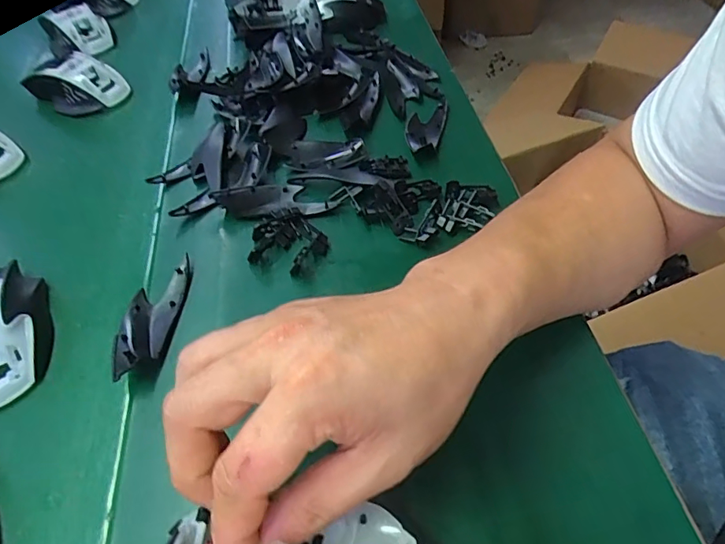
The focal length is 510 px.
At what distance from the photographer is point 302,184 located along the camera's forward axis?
0.42 metres

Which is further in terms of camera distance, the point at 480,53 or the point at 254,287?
the point at 480,53

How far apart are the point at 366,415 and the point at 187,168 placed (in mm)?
321

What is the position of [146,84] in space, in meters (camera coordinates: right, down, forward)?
(-0.230, -0.200, 0.540)

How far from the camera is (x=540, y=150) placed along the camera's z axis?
2.995 ft

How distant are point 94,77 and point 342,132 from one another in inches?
10.43

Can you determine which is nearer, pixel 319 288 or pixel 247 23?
pixel 319 288

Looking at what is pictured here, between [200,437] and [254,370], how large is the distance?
0.03 metres

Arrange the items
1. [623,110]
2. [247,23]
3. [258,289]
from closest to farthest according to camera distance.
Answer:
1. [258,289]
2. [247,23]
3. [623,110]

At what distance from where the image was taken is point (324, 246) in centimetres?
38.3

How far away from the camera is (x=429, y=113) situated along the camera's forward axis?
50.0 centimetres

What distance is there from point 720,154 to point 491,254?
15.5 cm

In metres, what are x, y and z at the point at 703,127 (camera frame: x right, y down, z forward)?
(0.200, -0.085, 0.298)

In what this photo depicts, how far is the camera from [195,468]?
0.20 metres

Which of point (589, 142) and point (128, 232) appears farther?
point (589, 142)

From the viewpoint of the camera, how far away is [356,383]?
19.1 cm

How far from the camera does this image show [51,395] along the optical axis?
0.32 m

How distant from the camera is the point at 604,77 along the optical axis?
146.4 centimetres

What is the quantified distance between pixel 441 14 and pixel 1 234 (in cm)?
139.8

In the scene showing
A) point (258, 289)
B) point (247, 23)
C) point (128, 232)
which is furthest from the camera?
point (247, 23)

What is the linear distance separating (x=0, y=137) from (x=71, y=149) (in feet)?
0.19

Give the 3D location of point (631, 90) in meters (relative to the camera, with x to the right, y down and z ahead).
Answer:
(0.829, -0.559, 1.558)

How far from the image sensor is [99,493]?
281 mm
